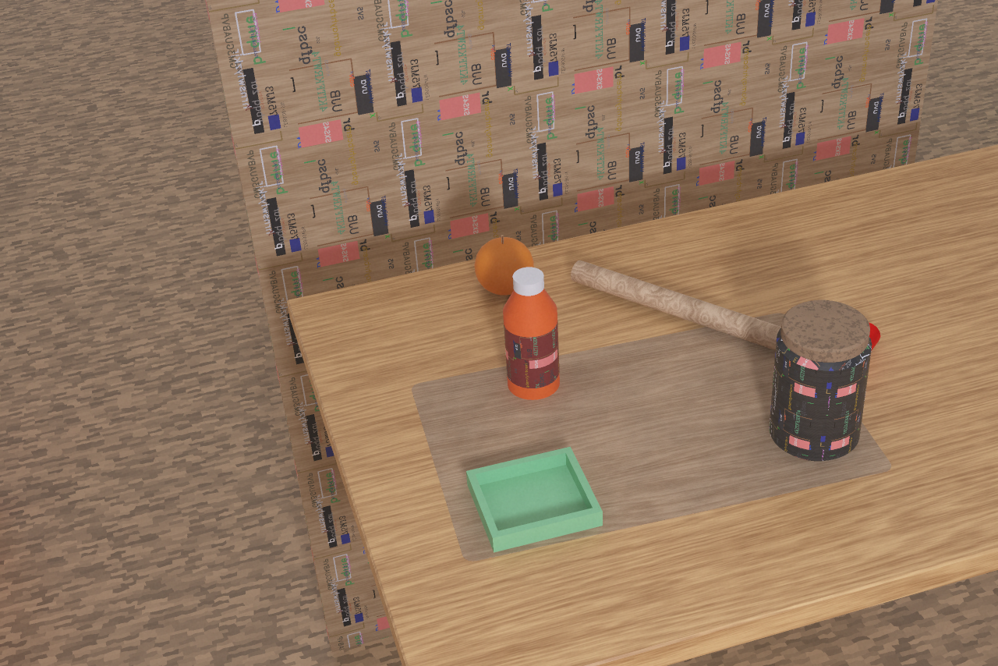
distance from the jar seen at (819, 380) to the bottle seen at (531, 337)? 0.28 m
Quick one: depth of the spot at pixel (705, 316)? 1.47 m
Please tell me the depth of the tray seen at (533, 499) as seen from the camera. 1.29 m
